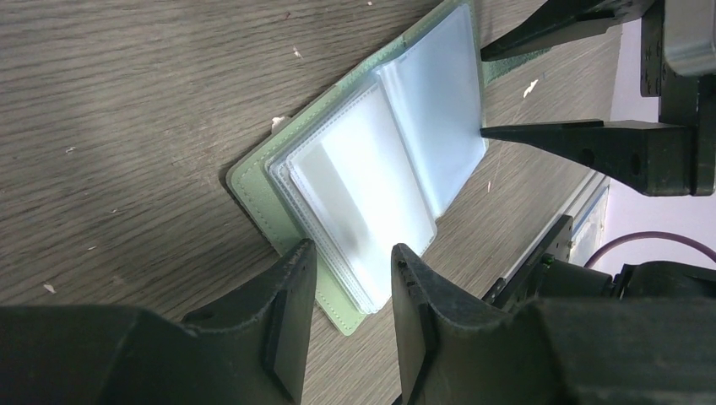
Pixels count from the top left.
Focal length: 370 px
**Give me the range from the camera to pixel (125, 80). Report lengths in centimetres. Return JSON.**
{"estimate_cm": 10}

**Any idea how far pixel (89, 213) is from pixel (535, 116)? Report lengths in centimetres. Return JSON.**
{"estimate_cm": 31}

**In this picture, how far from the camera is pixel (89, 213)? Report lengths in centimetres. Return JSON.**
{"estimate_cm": 10}

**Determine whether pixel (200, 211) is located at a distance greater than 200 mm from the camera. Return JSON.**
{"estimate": false}

